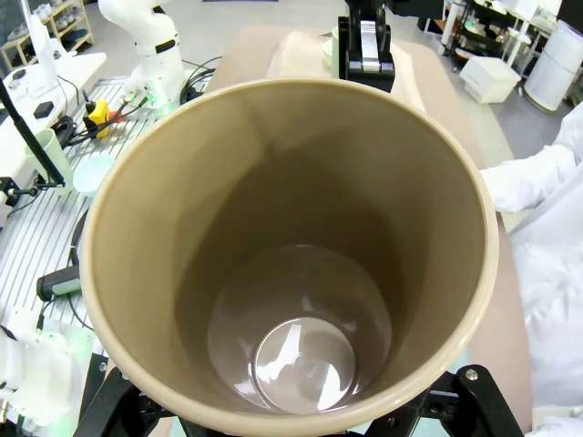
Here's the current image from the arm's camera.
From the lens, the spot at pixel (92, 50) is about 2542 millimeters away.
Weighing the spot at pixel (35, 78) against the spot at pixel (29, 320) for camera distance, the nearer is the spot at pixel (29, 320).
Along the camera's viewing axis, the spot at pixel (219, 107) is 108 millimeters out.
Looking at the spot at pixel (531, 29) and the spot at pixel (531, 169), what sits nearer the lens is the spot at pixel (531, 169).
